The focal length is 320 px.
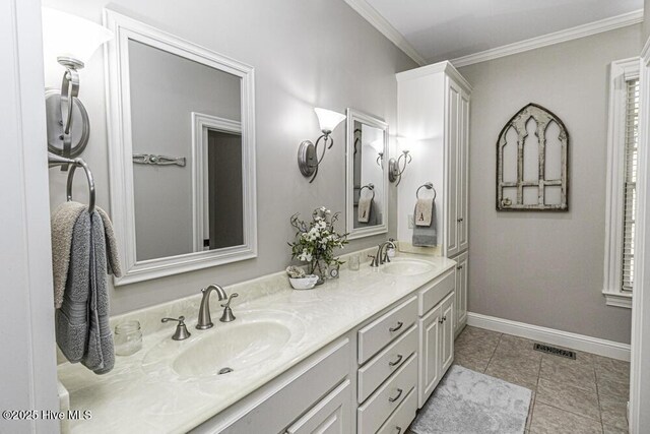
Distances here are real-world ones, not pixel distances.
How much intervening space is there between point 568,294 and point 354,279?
2159 millimetres

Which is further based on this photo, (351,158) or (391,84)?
(391,84)

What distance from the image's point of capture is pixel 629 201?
97.2 inches

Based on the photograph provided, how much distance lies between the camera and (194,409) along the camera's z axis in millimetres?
742

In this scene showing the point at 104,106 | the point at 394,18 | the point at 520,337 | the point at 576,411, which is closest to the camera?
the point at 104,106

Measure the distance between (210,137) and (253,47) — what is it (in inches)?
20.4

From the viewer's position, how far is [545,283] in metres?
2.87

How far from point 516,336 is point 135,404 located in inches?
128

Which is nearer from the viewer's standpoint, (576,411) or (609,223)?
(576,411)

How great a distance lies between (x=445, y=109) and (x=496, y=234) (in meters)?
1.35

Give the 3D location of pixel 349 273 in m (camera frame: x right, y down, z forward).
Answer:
(0.16, 0.37, 2.06)

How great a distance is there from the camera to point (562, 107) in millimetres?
2727

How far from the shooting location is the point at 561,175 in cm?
273

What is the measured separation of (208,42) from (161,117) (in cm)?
41

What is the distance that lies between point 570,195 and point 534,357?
4.60 ft

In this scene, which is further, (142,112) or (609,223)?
(609,223)

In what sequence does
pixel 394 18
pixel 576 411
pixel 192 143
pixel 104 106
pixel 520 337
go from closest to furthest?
pixel 104 106
pixel 192 143
pixel 576 411
pixel 394 18
pixel 520 337

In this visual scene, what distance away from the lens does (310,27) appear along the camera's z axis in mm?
1839

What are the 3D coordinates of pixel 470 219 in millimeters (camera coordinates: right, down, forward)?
(1483, 21, 3207)

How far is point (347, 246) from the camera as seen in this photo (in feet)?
7.26

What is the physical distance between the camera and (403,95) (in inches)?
110

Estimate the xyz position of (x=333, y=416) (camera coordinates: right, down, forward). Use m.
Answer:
(0.03, 0.74, 1.17)

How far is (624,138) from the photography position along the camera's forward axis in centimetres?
245
